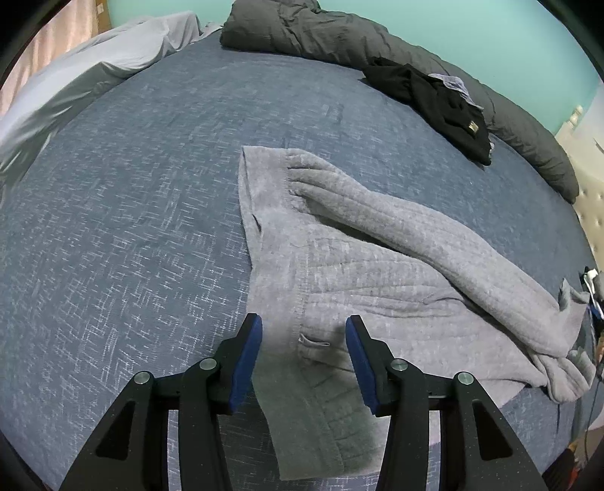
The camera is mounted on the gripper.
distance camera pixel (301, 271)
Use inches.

6.4 inches

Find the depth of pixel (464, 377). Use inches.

2.5 inches

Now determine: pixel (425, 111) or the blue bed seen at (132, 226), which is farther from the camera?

pixel (425, 111)

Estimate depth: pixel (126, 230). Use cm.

17.8 centimeters

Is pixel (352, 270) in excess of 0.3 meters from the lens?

no

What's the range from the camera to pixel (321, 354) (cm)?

14.5 centimeters

